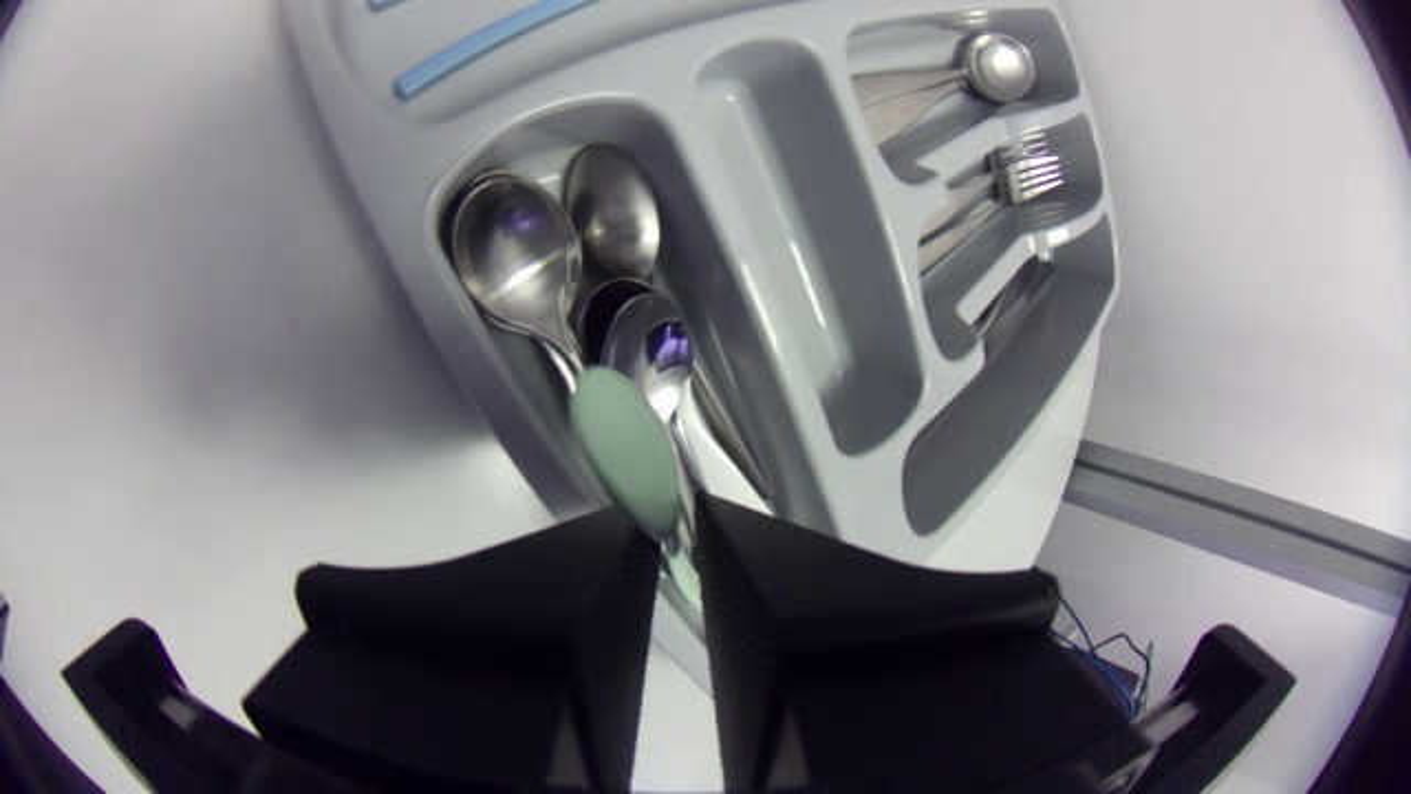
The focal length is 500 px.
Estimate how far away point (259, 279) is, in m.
0.10
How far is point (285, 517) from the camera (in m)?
0.11
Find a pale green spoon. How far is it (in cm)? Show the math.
Location: (625, 451)
Endpoints: (619, 506), (677, 470)
Apparent span = √((677 − 619)² + (506 − 470)²) = 68 px
Actual span ≈ 1.2 cm
Distance = focal length × actual span / apparent span = 500 × 1.2 / 68 = 8.8 cm
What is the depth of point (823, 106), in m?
0.12
